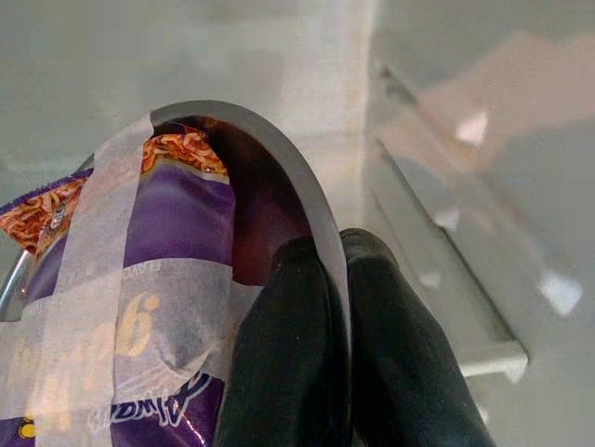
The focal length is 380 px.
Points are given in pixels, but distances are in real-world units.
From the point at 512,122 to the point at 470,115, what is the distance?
30 millimetres

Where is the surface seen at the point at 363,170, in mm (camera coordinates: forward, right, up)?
(378, 64, 49)

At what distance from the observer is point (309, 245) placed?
8.3 centimetres

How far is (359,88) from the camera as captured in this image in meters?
0.32

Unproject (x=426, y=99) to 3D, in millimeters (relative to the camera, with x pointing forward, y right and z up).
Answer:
(229, 78, 74)

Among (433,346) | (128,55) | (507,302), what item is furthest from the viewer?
(128,55)

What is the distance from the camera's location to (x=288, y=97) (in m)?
0.32

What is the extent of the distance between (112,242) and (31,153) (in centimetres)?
27.7

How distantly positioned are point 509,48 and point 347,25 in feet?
0.53

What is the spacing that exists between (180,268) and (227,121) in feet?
0.17

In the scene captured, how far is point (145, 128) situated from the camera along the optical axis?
134 mm

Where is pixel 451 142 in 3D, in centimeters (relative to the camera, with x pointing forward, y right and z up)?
(20.7, 8.4, 4.2)

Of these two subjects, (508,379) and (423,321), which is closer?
(423,321)

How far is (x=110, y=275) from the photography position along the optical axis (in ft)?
0.34

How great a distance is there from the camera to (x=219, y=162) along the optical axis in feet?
0.40

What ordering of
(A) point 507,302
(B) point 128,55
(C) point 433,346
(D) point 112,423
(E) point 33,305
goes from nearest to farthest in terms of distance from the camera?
(C) point 433,346 < (D) point 112,423 < (E) point 33,305 < (A) point 507,302 < (B) point 128,55

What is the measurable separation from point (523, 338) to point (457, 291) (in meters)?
0.05

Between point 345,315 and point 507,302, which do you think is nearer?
point 345,315

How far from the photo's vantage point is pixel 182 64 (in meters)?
0.29

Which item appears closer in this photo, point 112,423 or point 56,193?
point 112,423

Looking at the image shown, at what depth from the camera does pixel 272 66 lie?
29.9 cm

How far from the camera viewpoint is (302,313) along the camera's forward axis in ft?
0.21

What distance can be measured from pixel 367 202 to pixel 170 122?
0.28 m
